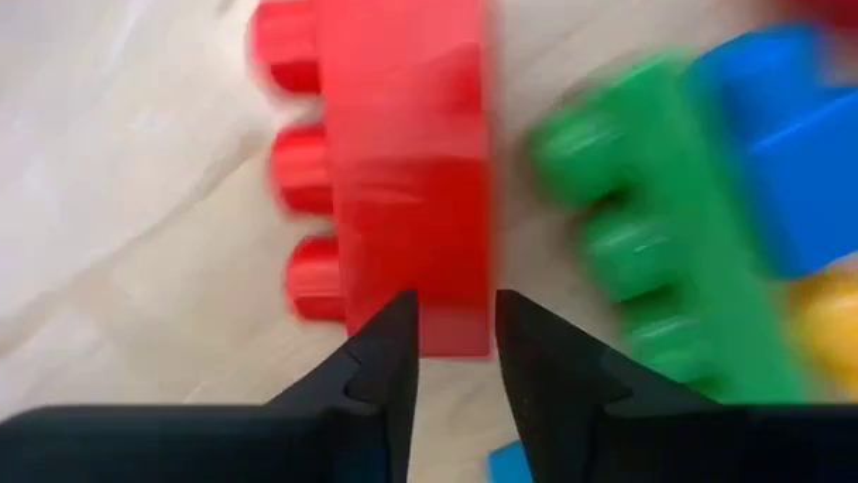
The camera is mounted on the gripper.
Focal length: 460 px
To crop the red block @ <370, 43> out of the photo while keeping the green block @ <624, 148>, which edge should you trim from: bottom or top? Top
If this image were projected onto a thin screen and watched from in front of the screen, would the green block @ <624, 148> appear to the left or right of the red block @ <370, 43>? Right
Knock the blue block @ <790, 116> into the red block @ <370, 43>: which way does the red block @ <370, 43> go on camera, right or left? Left
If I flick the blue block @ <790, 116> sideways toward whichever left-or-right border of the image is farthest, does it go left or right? Left
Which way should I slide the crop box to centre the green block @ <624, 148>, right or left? Right
